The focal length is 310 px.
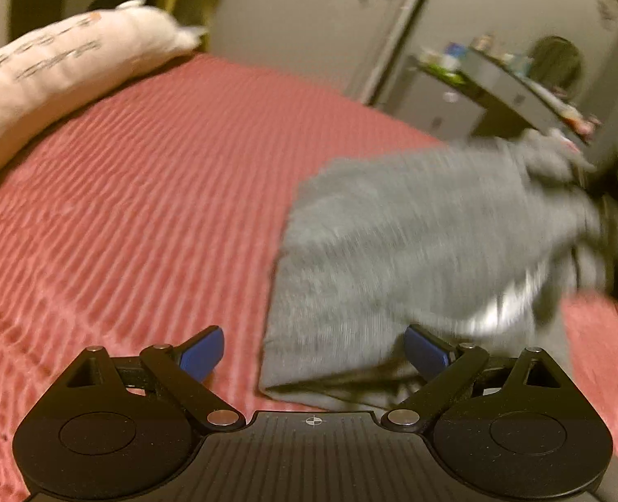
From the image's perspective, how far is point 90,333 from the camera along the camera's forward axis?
161 millimetres

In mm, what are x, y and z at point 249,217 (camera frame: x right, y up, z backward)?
(-56, 32, -280)

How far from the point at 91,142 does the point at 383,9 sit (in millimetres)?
1744

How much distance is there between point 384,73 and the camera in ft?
4.45

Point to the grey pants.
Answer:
(413, 246)

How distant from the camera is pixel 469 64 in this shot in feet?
4.03

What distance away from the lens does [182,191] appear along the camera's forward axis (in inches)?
10.67

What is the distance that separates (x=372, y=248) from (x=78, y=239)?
230 millimetres

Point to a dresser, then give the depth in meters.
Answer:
[496, 86], 1.113 meters

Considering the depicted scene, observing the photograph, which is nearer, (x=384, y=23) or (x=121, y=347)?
(x=121, y=347)

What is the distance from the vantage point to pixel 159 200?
256 mm

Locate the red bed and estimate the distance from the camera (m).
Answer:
[156, 197], 0.257 m

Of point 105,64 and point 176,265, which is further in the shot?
point 105,64

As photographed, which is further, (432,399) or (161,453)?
(432,399)

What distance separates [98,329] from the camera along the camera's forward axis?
0.17 meters

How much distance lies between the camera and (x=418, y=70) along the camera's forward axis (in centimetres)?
116.6

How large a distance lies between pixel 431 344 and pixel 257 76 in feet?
1.78

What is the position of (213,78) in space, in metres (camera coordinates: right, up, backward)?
(-0.163, 0.293, -0.437)

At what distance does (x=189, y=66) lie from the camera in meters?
0.44

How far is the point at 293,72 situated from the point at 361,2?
0.62 meters
